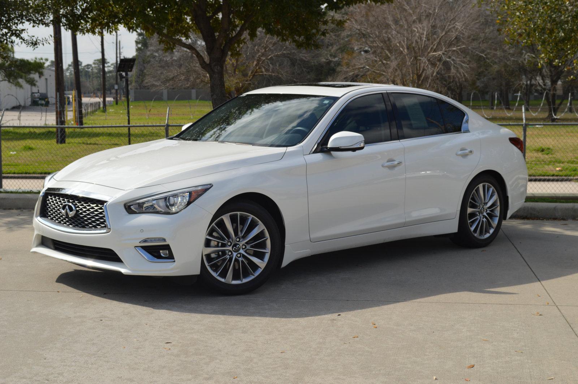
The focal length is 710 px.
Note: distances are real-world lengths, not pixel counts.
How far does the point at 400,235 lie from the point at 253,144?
1735 millimetres

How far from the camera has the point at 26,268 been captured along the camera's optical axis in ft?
22.2

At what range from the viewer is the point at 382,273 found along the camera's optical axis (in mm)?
6734

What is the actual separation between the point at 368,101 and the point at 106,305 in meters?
3.16

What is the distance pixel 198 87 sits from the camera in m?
66.2

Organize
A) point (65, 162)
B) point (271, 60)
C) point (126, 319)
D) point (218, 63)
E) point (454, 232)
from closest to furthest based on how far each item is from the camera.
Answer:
point (126, 319)
point (454, 232)
point (218, 63)
point (65, 162)
point (271, 60)

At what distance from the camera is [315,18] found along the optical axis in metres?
11.3

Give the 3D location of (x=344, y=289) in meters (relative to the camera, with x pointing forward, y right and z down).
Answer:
(6.11, 0.48, 0.85)

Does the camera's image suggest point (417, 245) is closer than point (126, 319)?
No

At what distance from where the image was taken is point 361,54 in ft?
161

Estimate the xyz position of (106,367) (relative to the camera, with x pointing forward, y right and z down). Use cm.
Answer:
(425, -110, 106)

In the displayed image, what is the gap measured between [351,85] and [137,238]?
297cm

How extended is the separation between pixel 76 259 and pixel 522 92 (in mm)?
72214

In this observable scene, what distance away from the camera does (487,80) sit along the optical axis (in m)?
70.3

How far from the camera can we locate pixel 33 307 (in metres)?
5.47

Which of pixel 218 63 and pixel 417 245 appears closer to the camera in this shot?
pixel 417 245

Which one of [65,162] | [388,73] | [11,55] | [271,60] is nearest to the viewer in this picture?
[65,162]

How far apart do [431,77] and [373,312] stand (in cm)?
3828

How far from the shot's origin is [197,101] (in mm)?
71375

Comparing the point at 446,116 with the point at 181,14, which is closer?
the point at 446,116

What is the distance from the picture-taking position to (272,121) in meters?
6.72

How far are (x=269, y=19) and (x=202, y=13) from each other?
5.28ft

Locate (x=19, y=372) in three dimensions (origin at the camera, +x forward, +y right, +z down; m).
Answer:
(4.16, -1.59, 1.06)
